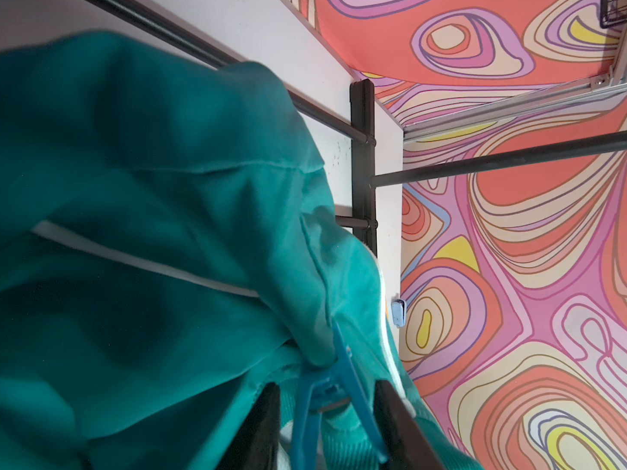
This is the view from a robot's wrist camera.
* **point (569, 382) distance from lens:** 552 millimeters
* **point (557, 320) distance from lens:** 579 millimeters
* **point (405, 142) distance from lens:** 864 millimeters
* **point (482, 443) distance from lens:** 634 millimeters
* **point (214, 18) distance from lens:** 355 millimeters
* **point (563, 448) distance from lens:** 545 millimeters
